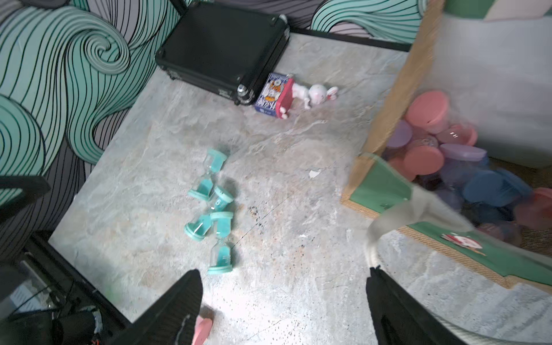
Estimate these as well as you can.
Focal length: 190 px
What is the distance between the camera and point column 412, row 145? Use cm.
26.0 centimeters
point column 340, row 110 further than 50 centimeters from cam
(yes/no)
no
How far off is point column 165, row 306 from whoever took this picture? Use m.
0.071 meters
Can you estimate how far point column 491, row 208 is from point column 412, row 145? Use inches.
5.4 inches
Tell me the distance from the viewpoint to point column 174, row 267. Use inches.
15.5 inches
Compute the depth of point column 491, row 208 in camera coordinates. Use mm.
264 millimeters
